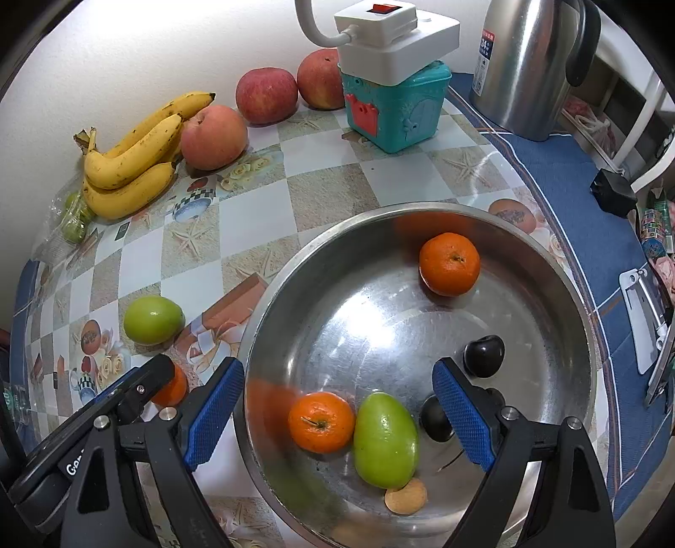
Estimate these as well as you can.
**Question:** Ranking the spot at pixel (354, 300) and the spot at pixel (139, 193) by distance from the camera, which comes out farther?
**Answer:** The spot at pixel (139, 193)

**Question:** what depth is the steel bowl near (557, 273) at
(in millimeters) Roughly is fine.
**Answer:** 127 millimetres

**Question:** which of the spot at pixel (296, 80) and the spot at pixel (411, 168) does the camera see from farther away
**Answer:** The spot at pixel (296, 80)

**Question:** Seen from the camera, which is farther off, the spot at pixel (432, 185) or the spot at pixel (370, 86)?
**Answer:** The spot at pixel (432, 185)

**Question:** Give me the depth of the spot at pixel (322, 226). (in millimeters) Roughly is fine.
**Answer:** 191 millimetres

